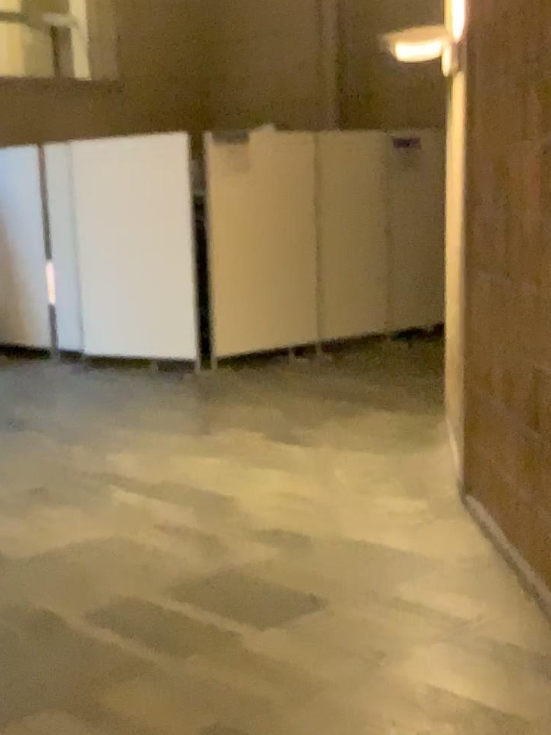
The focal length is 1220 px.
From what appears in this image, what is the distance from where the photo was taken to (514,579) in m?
4.43

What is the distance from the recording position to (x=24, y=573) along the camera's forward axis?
15.1 feet

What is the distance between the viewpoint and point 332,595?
4.32m

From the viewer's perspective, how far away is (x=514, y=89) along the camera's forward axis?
4282 mm

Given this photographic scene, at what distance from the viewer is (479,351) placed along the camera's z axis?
4.94 m

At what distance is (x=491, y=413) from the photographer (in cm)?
483

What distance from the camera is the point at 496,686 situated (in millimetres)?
3542

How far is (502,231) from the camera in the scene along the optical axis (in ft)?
14.8
